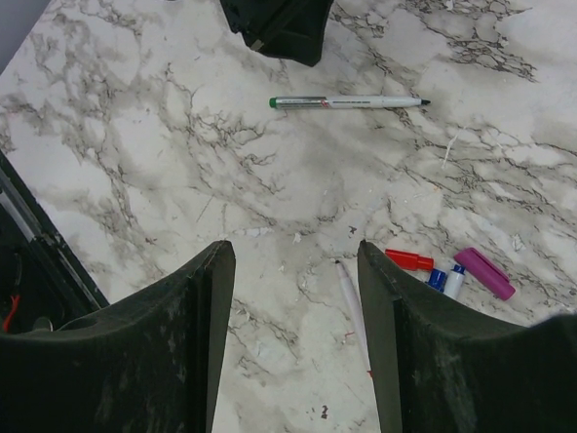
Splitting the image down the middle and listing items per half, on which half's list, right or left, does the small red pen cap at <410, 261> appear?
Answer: right
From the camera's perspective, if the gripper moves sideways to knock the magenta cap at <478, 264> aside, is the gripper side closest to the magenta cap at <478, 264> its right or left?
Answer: right
